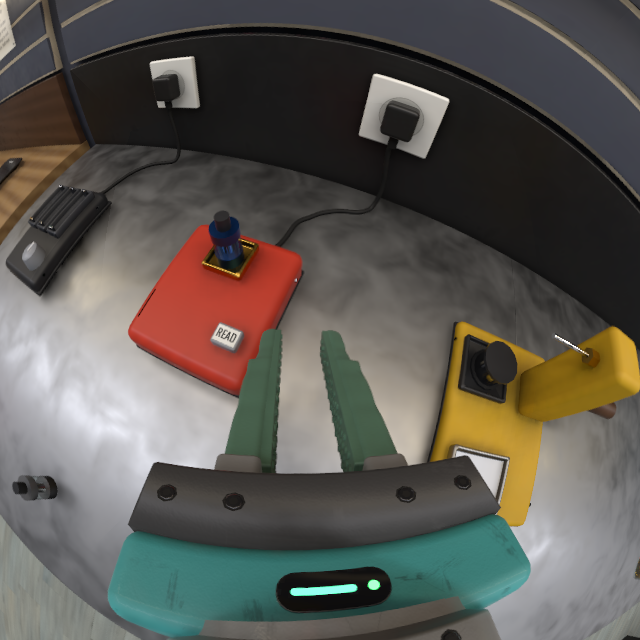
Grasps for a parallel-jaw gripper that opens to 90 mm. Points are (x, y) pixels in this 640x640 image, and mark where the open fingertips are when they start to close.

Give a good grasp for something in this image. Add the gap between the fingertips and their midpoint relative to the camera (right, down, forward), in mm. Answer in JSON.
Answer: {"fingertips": [[33, 465], [43, 510]], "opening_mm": 46, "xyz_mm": [-273, 162, 133]}

